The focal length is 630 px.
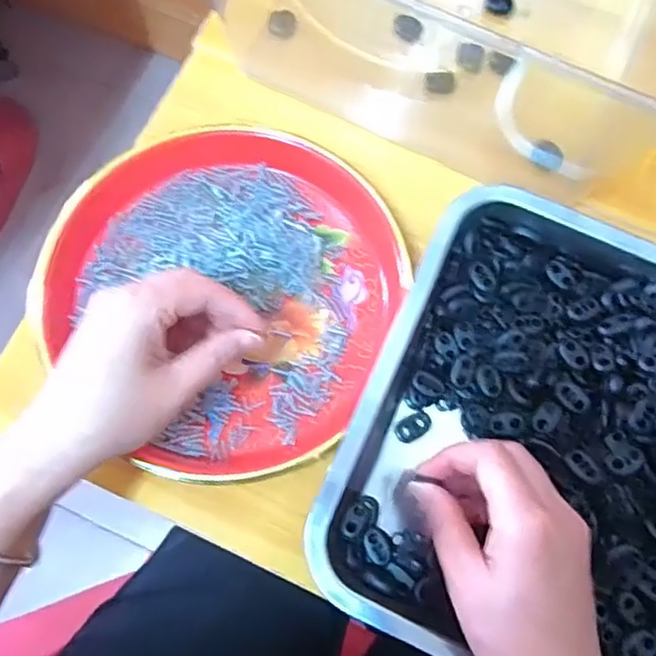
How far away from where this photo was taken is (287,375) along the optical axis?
1.278 ft

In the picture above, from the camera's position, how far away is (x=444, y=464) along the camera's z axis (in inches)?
12.38

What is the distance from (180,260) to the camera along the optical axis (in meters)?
0.402

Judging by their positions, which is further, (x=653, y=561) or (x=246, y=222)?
(x=246, y=222)

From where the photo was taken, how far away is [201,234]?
411mm

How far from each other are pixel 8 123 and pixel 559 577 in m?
1.112

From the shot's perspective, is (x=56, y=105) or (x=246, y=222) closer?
(x=246, y=222)

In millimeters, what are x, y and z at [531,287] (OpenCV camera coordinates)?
(130, -26, 403)

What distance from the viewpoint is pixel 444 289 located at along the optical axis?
0.395 m

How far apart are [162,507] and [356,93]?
0.332 meters

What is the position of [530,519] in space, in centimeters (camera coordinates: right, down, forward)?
(8.9, 8.4, 27.6)

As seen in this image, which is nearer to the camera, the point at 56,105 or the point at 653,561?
the point at 653,561

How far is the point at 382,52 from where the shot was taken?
48.5 cm

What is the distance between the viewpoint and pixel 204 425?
1.243 feet

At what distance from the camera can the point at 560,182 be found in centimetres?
44.9

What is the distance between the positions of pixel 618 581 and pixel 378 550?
0.415 feet

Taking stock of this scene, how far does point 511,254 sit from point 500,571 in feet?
0.681

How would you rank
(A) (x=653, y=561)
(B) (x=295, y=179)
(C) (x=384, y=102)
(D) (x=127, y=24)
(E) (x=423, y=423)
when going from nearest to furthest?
(A) (x=653, y=561) < (E) (x=423, y=423) < (B) (x=295, y=179) < (C) (x=384, y=102) < (D) (x=127, y=24)

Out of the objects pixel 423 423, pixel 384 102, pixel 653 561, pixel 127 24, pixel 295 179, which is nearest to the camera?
pixel 653 561

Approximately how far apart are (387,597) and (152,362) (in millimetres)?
180

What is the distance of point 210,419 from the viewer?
0.380 m

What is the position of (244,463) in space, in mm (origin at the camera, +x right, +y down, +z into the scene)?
(-50, 80, 373)

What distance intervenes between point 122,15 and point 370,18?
685 millimetres
